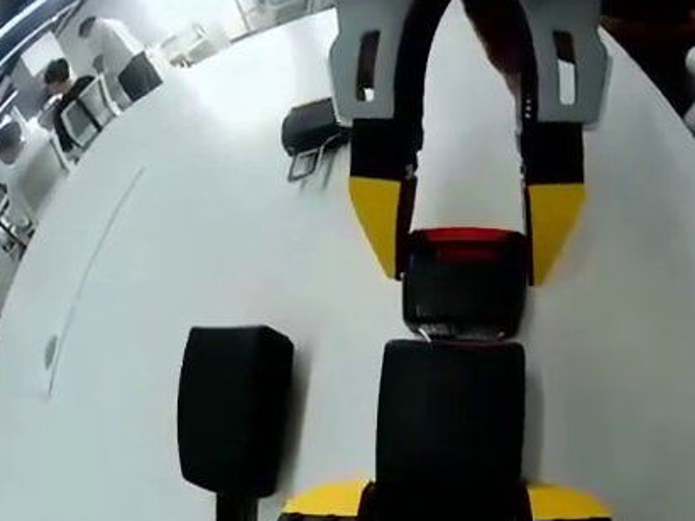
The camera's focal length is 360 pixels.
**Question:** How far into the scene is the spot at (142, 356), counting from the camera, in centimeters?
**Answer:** about 20.1 cm

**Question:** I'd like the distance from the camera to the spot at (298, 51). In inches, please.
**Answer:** about 16.1 in

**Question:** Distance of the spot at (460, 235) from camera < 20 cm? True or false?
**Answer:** true

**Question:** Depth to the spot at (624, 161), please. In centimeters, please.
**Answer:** about 16.4 cm

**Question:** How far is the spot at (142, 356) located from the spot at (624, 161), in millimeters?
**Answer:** about 323 mm

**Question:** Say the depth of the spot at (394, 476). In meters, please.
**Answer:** about 0.094 m

